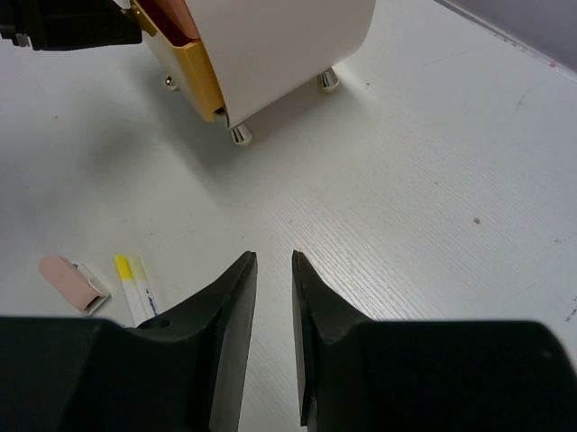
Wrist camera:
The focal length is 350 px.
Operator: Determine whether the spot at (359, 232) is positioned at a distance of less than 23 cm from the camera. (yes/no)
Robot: No.
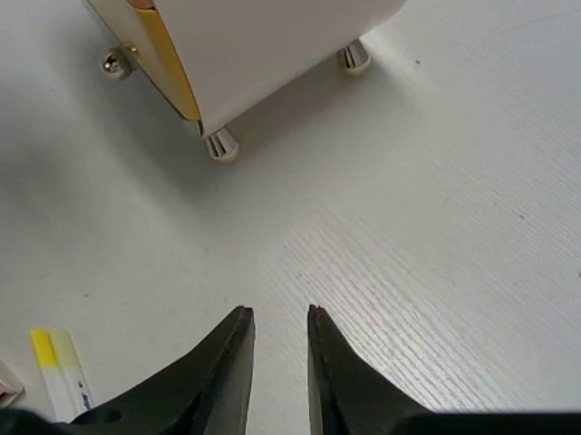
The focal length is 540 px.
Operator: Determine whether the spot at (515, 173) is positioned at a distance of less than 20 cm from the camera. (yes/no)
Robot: No.
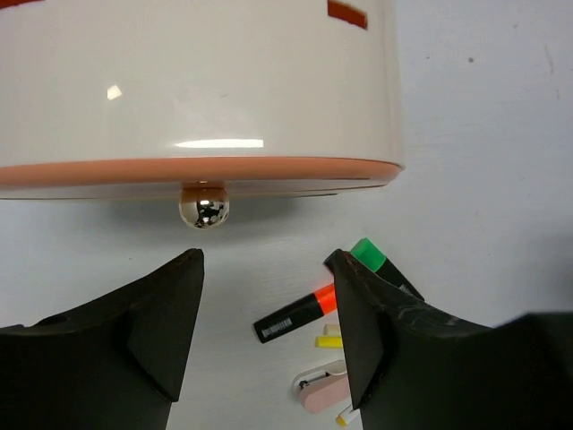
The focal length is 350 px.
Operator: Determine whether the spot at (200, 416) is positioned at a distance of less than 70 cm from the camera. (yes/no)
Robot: Yes.
